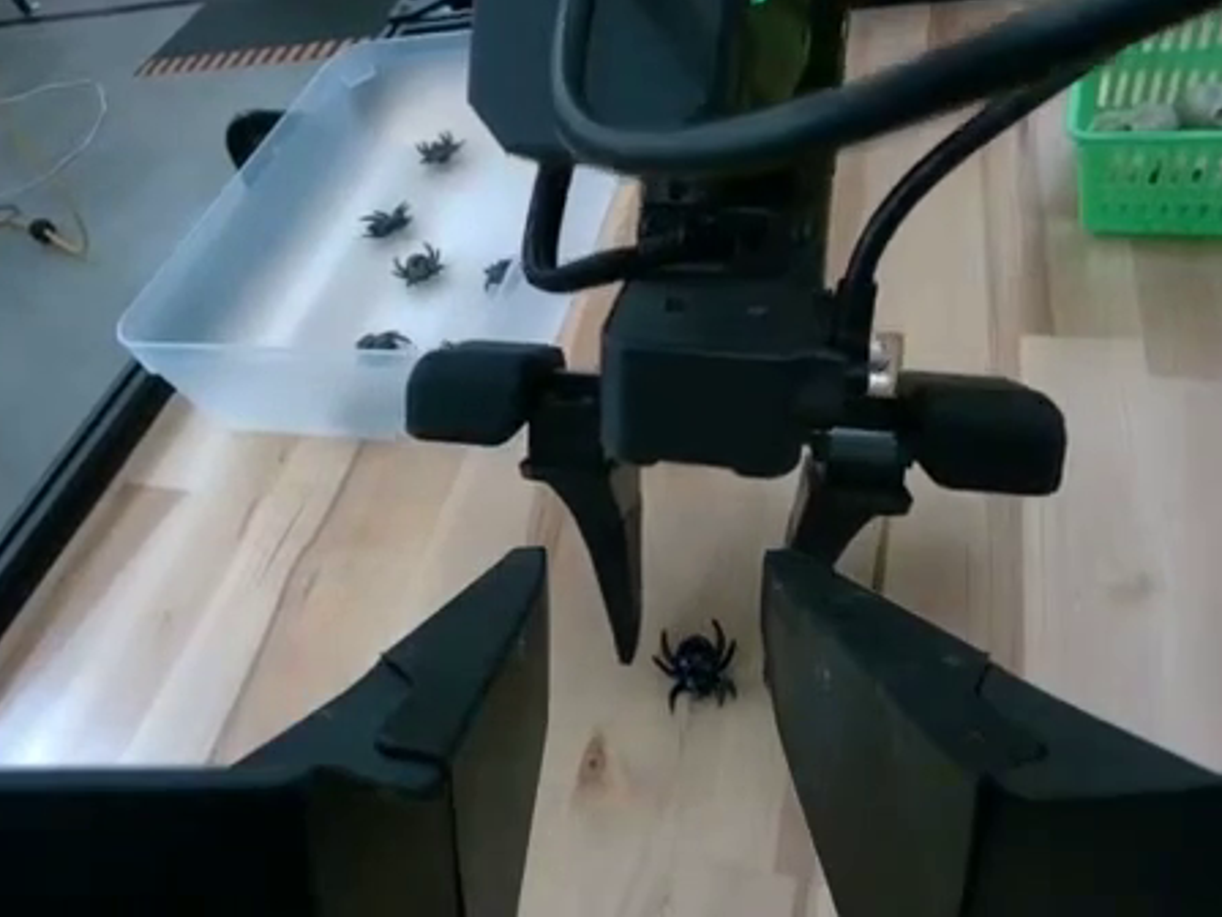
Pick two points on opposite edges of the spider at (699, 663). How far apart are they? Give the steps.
Physical size ≈ 2.5 cm
Endpoints: (659, 668), (732, 660)
Apparent size = √((732 - 659)² + (668 - 660)²) = 73 px
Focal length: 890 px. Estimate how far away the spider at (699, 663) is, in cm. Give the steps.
Depth = focal length × physical size / apparent size = 890 × 2.5 / 73 = 30.5 cm
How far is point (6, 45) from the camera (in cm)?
350.5
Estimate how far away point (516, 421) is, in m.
0.26
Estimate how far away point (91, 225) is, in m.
2.42
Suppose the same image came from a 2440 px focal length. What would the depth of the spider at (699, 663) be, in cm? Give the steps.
Depth = focal length × physical size / apparent size = 2440 × 2.5 / 73 = 83.6 cm
